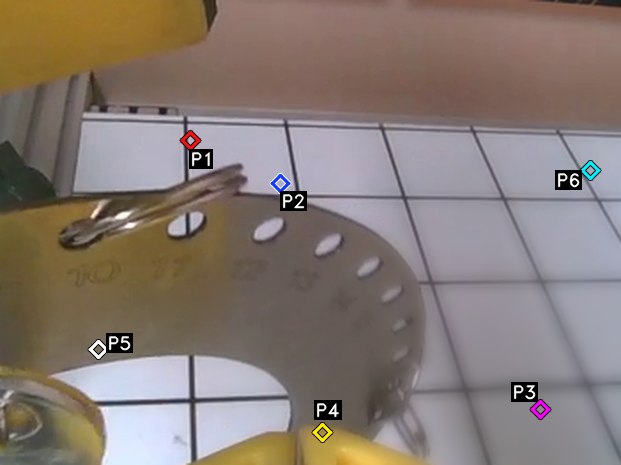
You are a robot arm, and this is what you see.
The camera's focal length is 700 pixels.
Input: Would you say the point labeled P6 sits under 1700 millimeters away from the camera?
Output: Yep.
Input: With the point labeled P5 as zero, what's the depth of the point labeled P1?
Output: About 548 millimeters.
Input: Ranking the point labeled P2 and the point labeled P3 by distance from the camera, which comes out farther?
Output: The point labeled P2.
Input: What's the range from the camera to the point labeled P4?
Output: About 88 millimeters.
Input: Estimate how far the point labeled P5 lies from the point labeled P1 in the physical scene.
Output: About 564 millimeters.
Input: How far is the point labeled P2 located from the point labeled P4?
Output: About 559 millimeters.
